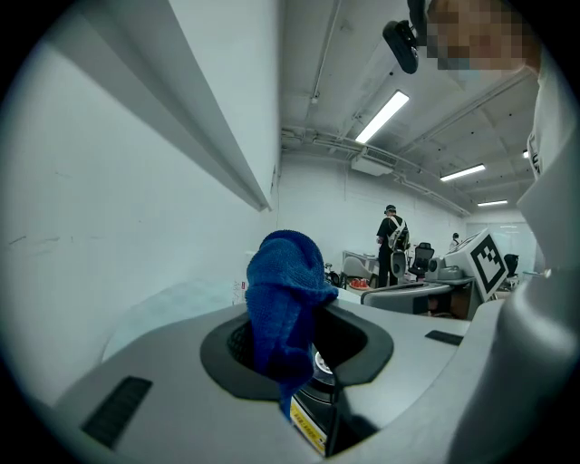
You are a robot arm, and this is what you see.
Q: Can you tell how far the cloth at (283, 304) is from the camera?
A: 70 millimetres
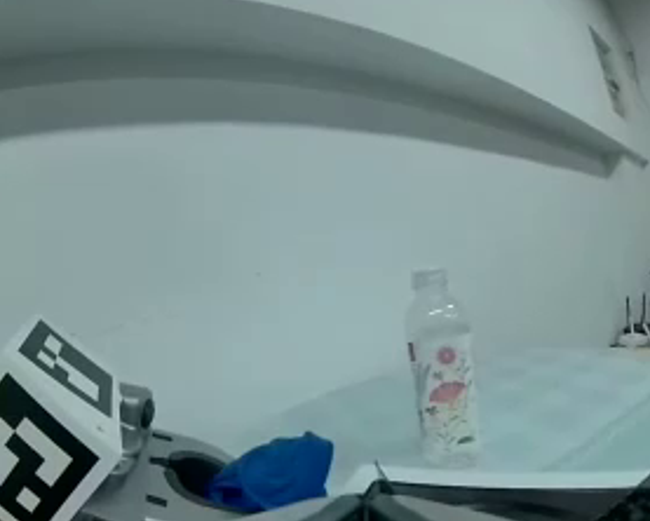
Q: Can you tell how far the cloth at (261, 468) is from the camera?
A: 185 millimetres
